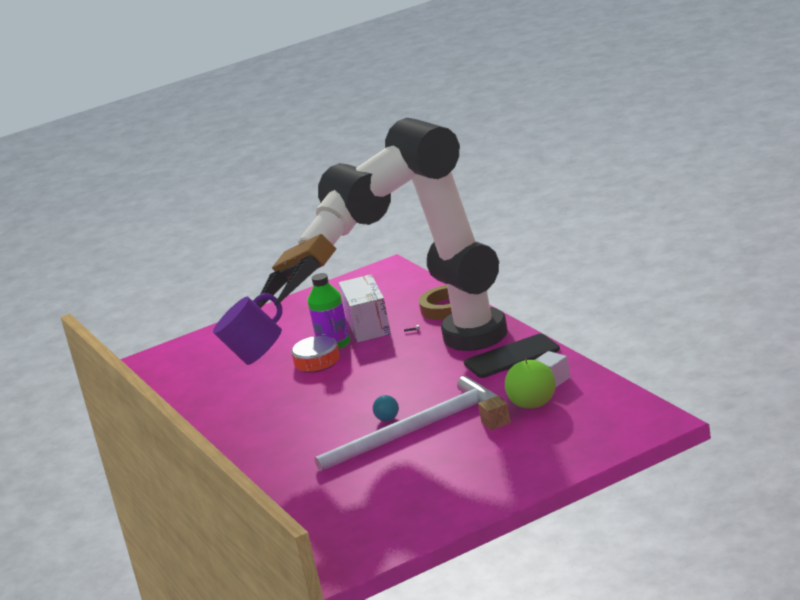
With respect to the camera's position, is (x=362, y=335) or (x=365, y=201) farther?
(x=362, y=335)

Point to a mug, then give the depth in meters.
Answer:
(249,328), 2.746 meters

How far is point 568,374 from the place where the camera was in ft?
9.395

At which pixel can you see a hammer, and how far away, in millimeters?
(407, 424), 2779 millimeters

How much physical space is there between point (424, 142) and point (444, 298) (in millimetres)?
482

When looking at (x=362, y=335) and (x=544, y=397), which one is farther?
(x=362, y=335)

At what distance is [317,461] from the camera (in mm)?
2725

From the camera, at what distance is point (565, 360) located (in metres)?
2.851

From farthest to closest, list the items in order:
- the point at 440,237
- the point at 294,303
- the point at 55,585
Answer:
the point at 55,585 > the point at 294,303 > the point at 440,237

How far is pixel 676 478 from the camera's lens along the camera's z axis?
12.222 feet

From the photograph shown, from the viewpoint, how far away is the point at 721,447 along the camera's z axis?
3810 mm

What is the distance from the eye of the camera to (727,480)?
3681mm

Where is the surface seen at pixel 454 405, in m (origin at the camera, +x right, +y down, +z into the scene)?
(0.090, 0.175, 2.814)

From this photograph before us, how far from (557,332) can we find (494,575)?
3.669 ft

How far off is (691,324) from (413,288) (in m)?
1.292

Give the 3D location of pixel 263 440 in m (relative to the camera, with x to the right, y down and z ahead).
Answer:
(-0.231, 0.237, 2.864)

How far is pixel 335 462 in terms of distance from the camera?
8.951ft

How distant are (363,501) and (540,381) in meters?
0.362

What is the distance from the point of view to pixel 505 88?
6501 mm
